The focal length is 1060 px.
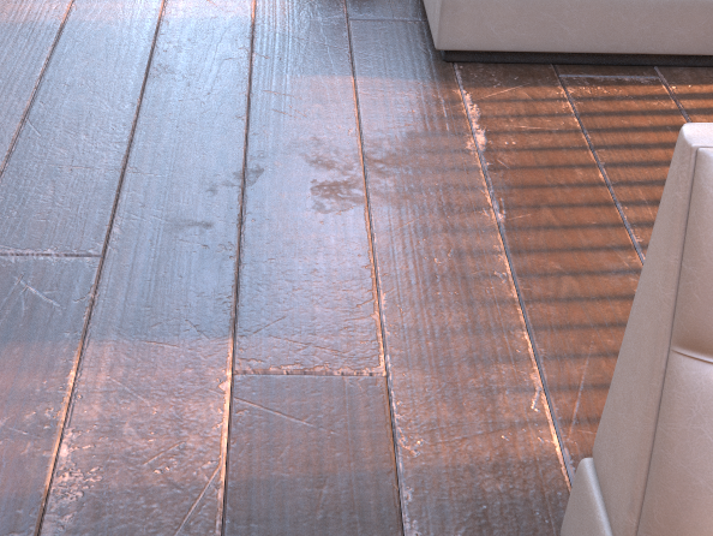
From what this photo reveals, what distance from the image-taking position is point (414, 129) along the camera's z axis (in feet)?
10.0

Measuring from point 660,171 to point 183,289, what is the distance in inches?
53.9

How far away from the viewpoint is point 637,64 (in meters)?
3.46

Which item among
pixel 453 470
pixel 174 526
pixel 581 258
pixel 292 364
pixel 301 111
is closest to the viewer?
pixel 174 526

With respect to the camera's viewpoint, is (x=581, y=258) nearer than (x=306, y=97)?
Yes

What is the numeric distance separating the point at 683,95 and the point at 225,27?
1.49 m

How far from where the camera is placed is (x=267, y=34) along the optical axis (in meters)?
3.53

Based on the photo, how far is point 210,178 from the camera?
2.79 metres

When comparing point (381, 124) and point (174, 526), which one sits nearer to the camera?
point (174, 526)

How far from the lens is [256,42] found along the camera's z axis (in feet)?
11.4

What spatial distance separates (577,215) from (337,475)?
110cm

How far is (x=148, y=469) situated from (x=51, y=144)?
4.11ft

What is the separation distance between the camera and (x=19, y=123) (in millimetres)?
2972

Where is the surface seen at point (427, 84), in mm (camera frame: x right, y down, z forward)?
(218, -563, 3293)

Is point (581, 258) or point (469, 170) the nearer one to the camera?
point (581, 258)

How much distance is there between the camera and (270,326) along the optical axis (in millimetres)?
2317

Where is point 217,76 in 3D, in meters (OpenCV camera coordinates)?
(-0.43, -0.59, 3.27)

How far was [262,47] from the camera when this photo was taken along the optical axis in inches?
136

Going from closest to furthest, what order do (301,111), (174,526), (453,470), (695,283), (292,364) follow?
(695,283), (174,526), (453,470), (292,364), (301,111)

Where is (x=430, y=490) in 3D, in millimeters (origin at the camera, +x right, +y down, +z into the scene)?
(135, 410, 1969)

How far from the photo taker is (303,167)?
113 inches

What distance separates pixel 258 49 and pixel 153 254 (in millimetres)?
1158

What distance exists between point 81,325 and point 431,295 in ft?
2.59
